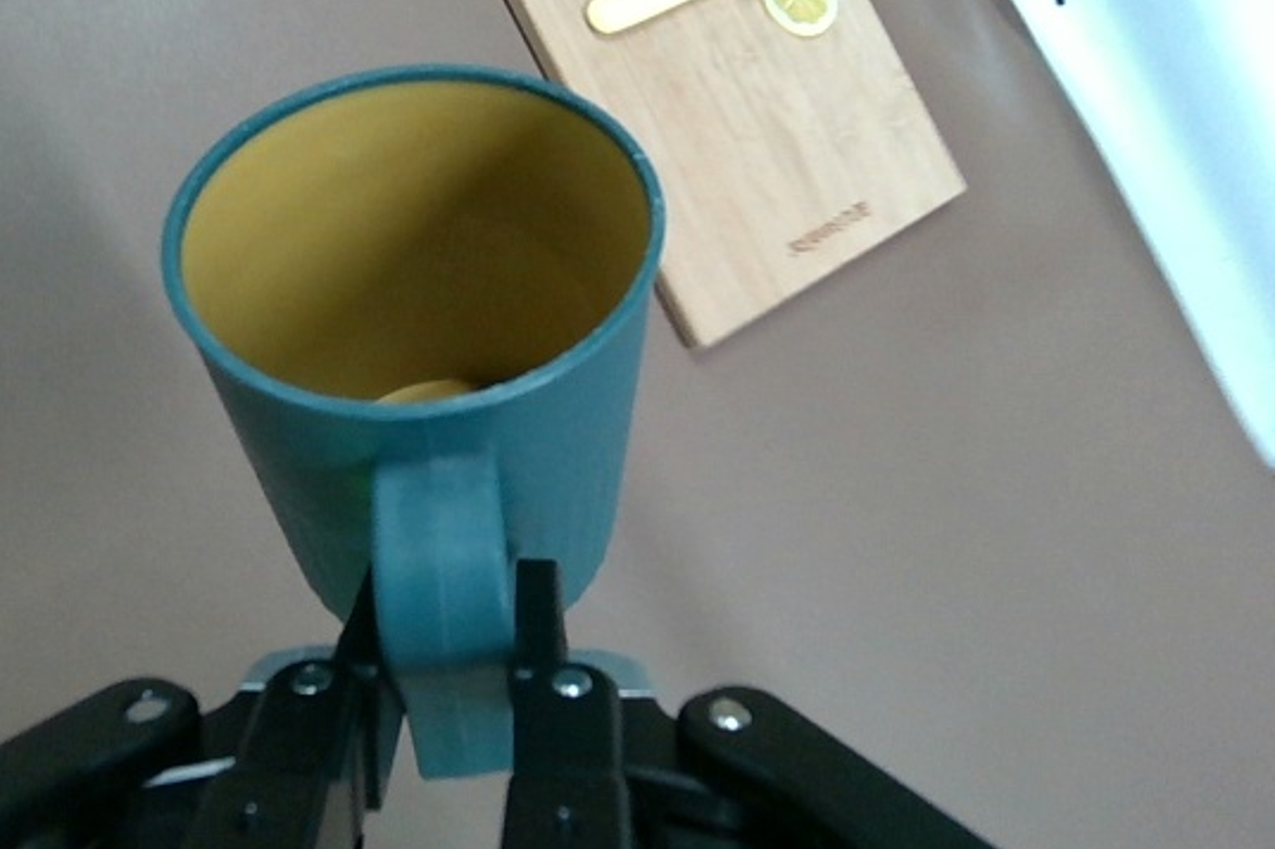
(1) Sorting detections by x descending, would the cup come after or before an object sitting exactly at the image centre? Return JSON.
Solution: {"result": "after"}
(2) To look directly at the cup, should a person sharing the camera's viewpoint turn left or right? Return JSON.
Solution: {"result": "left"}
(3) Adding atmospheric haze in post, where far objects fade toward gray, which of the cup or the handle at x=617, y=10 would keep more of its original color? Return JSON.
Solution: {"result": "the cup"}
